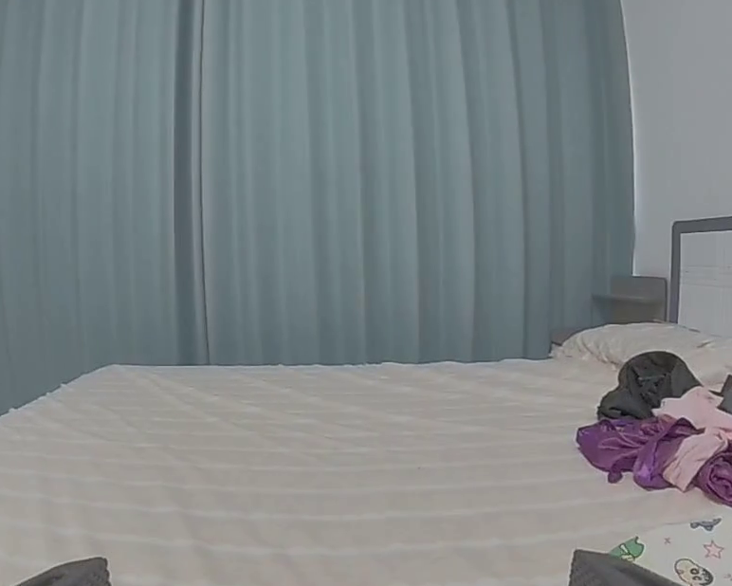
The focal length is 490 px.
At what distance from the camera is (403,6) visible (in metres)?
1.768

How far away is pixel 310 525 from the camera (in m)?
0.564

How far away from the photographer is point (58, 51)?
5.549 feet

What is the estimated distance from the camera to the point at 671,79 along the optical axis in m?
1.568

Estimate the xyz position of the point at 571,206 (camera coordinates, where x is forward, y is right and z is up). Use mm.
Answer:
(1908, 828, 355)

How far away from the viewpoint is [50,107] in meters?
1.700

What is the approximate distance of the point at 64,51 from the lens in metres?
1.693

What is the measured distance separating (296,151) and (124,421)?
117.6 centimetres

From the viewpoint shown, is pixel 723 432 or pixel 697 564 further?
pixel 723 432

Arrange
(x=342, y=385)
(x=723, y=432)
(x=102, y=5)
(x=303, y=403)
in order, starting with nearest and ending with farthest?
(x=723, y=432), (x=303, y=403), (x=342, y=385), (x=102, y=5)

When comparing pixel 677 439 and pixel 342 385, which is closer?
pixel 677 439

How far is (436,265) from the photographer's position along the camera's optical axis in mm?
1827

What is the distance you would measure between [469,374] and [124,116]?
156.5 centimetres

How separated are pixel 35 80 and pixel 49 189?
480mm

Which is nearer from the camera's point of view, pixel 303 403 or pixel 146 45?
pixel 303 403

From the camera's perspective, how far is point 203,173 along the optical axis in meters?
1.759

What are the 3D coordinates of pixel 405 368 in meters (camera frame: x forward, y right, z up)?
(1.454, 0.118, -0.223)

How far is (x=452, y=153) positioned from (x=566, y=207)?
0.524m

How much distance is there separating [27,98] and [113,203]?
0.629 metres

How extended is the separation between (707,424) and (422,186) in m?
1.331

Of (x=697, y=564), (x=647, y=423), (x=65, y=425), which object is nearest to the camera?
(x=697, y=564)

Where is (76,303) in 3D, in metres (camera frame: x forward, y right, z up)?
(1.742, -1.132, -0.031)

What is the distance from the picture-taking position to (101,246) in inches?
68.46
